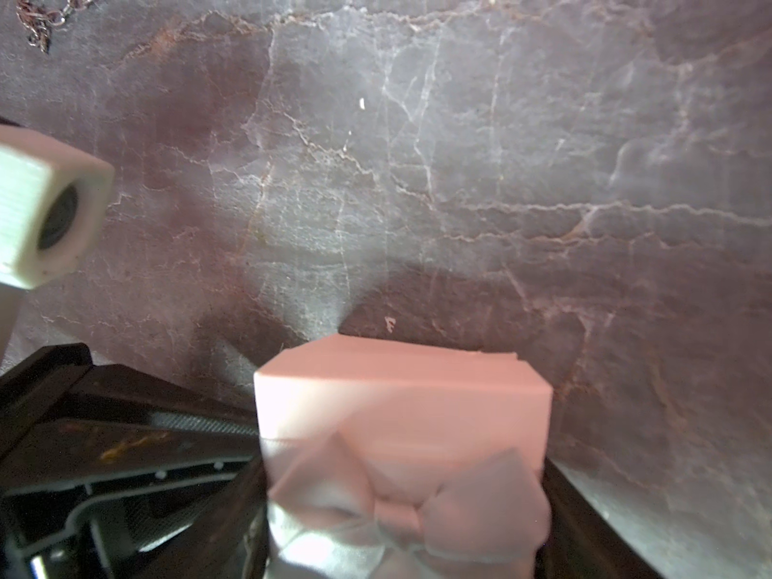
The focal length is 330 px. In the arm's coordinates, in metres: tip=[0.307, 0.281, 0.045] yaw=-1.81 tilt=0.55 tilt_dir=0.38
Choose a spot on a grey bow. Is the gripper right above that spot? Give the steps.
Grey bow: pixel (400, 502)
Spot straight below the gripper: (394, 468)
Offset right in the picture ≈ 0.008 m
Offset up in the picture ≈ 0.003 m
Picture right, in the arm's axes = (cos(yaw), sin(yaw)) = (cos(-1.81), sin(-1.81)) = (-0.237, -0.972)
Picture up, in the arm's axes = (-sin(yaw), cos(yaw)) = (0.972, -0.237)
Move = offset right * picture right + offset up * picture up = 0.008 * (-0.237, -0.972) + 0.003 * (0.972, -0.237) = (0.001, -0.008) m
Goal = tip + move = (0.307, 0.281) + (0.001, -0.008) = (0.308, 0.273) m
Distance to move = sqrt(0.001^2 + (-0.008)^2) = 0.008 m
Lined up (within 0.02 m)? 0.008 < 0.02, so yes
